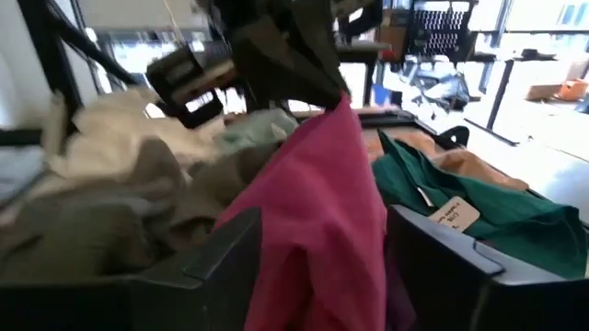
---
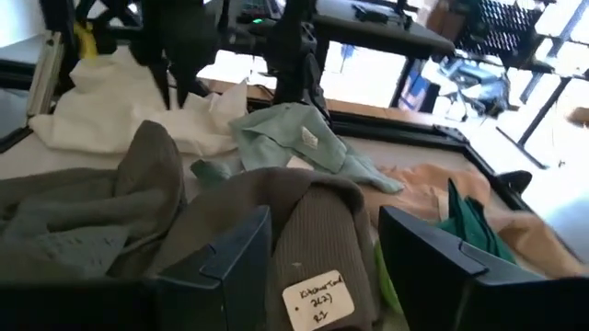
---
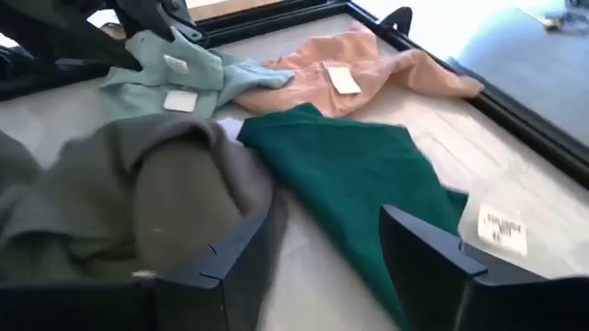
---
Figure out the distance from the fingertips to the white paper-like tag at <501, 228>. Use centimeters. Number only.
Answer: 26.3
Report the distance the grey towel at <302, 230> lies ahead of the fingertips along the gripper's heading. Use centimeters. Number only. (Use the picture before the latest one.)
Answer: 12.4
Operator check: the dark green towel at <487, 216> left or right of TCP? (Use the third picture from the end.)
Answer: right
